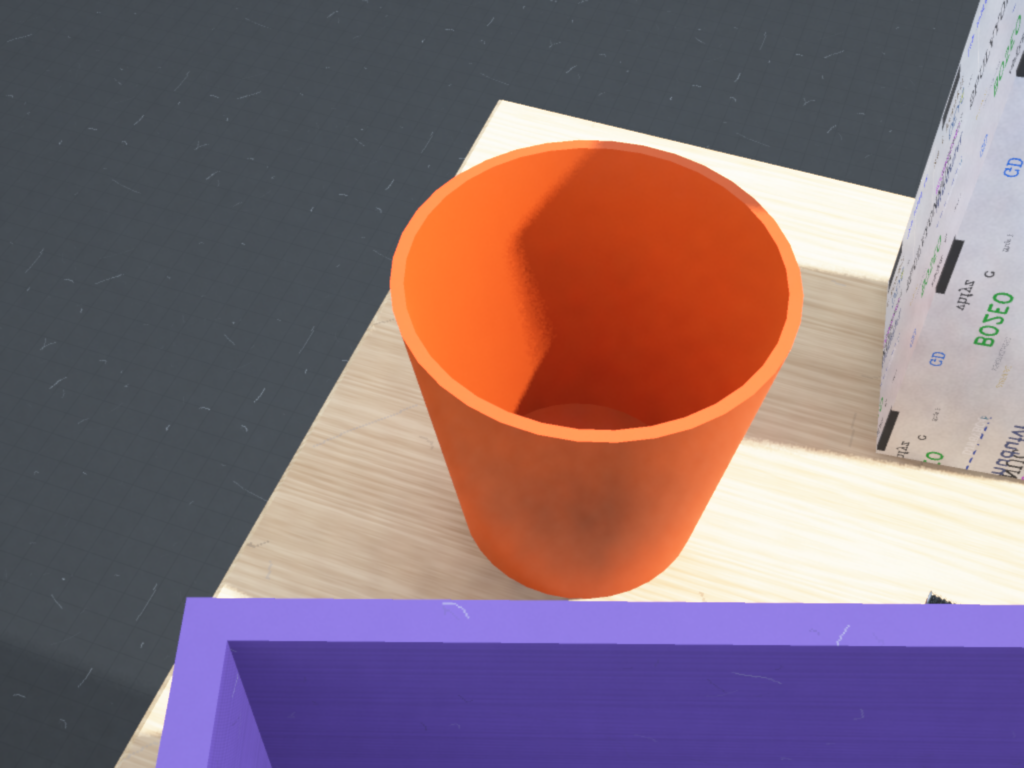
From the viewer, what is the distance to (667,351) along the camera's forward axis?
1.141ft

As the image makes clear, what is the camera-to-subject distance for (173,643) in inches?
39.92

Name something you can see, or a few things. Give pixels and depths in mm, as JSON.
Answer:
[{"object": "cup", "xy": [592, 342], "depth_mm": 357}]

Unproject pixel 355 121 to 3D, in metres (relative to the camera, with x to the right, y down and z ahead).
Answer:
(-0.166, -0.278, 1.396)

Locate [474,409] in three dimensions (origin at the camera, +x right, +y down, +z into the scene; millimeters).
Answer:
(-8, 5, 267)

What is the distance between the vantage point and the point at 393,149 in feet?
4.491

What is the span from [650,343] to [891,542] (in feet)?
0.271

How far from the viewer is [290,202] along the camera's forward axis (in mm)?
1319

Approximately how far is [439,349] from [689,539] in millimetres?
86

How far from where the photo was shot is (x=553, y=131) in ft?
1.480

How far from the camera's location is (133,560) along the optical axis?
1060 mm

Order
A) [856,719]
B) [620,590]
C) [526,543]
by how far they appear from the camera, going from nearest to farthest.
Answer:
[856,719] < [526,543] < [620,590]

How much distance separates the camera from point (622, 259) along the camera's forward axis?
0.337 m

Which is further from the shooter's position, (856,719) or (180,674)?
(856,719)

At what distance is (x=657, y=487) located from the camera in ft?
0.935

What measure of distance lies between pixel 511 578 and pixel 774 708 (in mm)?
92

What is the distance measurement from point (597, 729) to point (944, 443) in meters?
0.139

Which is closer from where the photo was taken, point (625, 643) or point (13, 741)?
point (625, 643)
